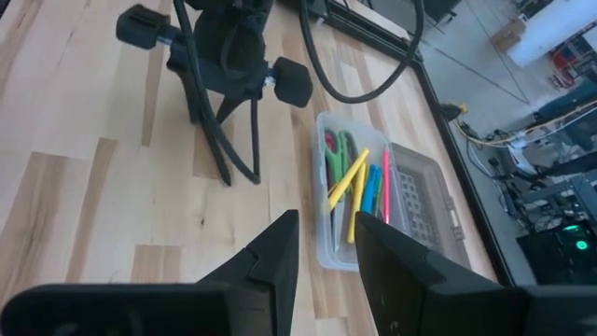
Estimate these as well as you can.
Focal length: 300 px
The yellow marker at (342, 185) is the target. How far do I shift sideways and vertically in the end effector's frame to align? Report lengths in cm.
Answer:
4.3 to the right, then 9.8 down
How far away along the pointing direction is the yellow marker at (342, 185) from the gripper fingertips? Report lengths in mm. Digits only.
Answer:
260
